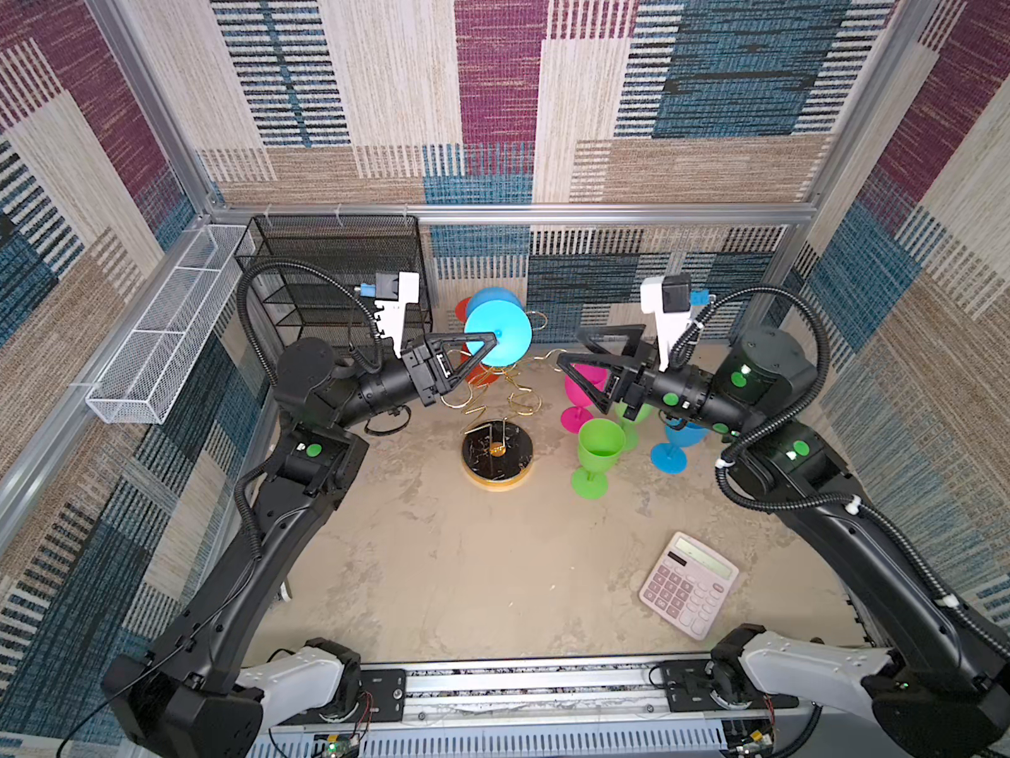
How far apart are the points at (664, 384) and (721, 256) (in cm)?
72.9
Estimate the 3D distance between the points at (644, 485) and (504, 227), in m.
0.61
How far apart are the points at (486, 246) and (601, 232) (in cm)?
25.1
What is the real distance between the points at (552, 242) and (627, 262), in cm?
18.6
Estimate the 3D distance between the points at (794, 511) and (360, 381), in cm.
45.0
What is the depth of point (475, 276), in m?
1.11
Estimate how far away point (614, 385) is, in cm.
49.9
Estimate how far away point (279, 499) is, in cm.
46.6
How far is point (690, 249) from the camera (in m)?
1.07
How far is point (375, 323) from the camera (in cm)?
51.9
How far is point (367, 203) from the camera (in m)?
0.95
